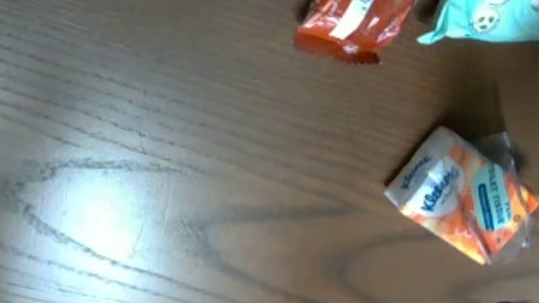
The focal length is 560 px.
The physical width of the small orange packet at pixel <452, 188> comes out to 0.052 m.
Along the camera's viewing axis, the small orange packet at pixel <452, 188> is 0.312 m out.
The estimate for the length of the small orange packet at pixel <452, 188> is 0.082 m.
